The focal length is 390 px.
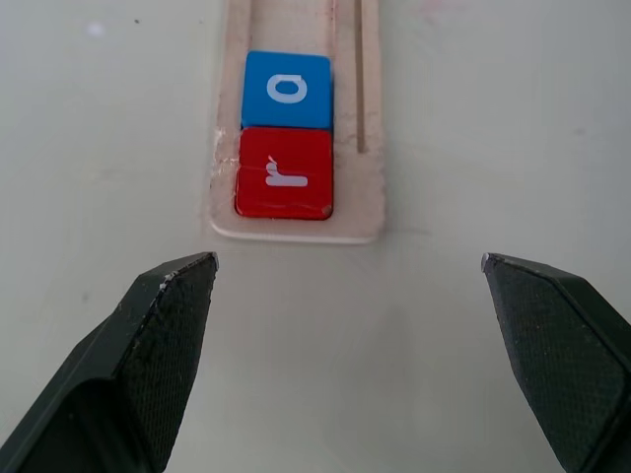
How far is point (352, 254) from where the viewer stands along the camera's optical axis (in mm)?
125

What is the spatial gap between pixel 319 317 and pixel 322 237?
0.085 feet

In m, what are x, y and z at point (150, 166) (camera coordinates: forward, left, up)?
(0.130, 0.055, 0.024)

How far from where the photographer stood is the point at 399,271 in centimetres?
12.5

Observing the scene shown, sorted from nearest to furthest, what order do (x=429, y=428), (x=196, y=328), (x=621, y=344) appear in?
(x=621, y=344) < (x=196, y=328) < (x=429, y=428)

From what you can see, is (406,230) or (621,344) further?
(406,230)

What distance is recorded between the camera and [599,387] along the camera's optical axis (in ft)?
0.20

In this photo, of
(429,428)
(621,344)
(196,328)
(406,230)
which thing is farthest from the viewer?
(406,230)

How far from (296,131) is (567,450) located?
113mm

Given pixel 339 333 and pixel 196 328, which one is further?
pixel 339 333

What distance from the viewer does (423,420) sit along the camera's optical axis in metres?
0.11

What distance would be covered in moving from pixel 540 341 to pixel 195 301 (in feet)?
0.24

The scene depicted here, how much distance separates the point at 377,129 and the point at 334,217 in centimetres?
3.7

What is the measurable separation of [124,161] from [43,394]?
93 mm

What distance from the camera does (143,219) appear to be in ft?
0.41

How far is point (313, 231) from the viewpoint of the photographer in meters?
0.13

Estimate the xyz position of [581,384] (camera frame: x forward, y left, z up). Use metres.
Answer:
(0.065, -0.046, -0.025)

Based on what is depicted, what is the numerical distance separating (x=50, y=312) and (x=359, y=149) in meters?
0.11

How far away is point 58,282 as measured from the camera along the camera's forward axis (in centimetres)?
11.6

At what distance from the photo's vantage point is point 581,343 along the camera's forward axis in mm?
66

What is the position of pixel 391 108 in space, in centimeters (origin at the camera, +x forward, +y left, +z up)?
(14.1, -2.8, 4.7)

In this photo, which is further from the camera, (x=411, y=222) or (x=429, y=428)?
(x=411, y=222)

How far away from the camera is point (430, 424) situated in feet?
0.36
